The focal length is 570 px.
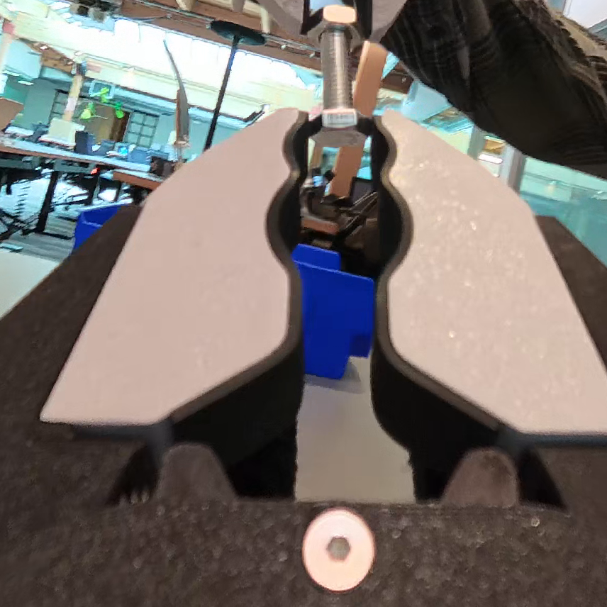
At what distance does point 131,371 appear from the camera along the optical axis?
2.92 inches

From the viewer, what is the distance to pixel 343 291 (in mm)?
552

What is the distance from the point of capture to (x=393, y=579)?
2.16 inches

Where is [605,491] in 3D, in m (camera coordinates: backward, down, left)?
(-0.063, 0.018, -0.031)

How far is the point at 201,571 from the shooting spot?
0.184ft

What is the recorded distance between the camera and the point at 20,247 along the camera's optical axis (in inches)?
171.38

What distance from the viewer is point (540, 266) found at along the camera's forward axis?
0.084 meters

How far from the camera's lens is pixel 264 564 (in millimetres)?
56

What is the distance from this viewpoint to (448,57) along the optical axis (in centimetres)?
32.9

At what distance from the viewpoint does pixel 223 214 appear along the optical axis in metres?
0.093
